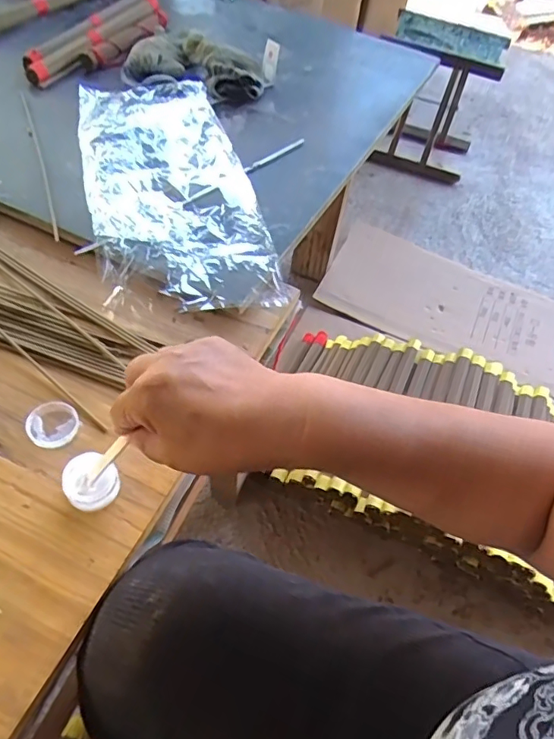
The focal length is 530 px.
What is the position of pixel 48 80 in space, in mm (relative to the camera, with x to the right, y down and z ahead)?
(-303, -384, 699)

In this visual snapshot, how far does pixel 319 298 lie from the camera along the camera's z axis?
3.626 feet

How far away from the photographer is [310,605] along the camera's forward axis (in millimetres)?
339

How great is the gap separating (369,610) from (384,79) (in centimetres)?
79.9

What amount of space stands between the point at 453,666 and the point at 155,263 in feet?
1.319

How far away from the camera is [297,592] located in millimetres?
347

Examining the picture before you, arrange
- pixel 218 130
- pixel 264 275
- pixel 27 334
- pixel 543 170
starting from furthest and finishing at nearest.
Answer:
pixel 543 170 > pixel 218 130 > pixel 264 275 > pixel 27 334

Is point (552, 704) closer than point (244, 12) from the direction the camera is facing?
Yes

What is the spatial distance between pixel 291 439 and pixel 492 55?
1.487m

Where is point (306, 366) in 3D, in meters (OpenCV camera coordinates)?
(0.058, -0.005, 1.027)

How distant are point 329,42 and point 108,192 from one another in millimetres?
585

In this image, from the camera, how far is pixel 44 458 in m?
0.396

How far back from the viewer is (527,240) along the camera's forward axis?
133.4cm

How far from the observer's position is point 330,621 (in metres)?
0.335

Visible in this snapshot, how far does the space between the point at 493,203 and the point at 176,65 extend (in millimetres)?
1003

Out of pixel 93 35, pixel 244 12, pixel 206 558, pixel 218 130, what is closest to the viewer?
pixel 206 558

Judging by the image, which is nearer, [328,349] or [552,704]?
[552,704]

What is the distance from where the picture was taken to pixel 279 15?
927mm

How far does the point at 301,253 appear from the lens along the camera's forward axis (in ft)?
3.688

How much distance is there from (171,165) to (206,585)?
18.01 inches

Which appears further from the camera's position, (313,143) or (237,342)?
(313,143)

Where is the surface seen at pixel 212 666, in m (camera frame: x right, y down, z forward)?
(-0.037, 0.170, 0.302)

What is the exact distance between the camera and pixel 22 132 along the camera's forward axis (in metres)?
0.629
